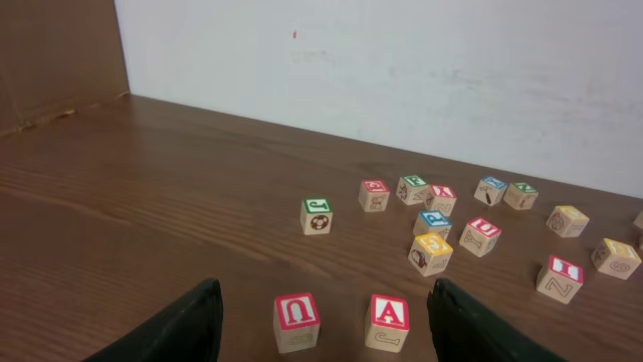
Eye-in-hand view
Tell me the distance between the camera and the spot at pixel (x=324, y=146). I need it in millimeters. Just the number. 589
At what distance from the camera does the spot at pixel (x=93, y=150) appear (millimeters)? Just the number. 475
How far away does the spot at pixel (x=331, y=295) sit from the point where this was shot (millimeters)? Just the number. 306
